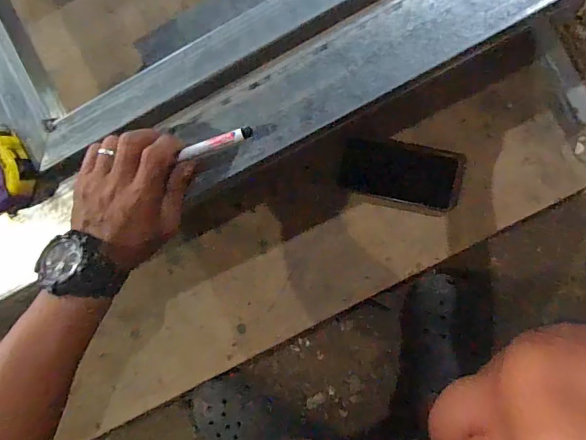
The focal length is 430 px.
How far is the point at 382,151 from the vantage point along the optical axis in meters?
0.584

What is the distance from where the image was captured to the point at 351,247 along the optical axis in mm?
606

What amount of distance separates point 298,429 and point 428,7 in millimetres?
601

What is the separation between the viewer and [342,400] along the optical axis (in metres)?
0.672

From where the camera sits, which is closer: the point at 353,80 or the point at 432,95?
the point at 353,80

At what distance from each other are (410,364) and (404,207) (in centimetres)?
24.6

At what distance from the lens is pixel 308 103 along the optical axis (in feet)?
1.326

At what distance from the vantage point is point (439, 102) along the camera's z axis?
1.850 feet

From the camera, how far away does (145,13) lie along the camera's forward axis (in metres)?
0.589

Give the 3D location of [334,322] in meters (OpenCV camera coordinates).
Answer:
(0.065, 0.159, 0.661)

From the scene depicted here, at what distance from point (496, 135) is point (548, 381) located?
0.416m

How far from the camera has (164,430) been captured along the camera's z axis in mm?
694

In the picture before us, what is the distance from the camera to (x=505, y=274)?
1.985 feet

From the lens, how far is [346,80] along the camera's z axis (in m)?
0.399

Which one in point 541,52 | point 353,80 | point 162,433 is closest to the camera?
point 353,80

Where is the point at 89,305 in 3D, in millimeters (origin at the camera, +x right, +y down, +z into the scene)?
(-174, 73, 381)

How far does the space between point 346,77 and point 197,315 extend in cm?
40.7

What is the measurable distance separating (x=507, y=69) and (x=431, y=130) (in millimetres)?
120

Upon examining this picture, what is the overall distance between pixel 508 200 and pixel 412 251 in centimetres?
14.8

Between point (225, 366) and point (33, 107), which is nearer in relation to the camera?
point (33, 107)

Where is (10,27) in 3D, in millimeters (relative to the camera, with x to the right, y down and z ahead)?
(-268, -183, 430)

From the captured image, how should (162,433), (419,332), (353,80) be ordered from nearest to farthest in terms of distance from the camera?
1. (353,80)
2. (419,332)
3. (162,433)

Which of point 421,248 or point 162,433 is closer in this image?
point 421,248
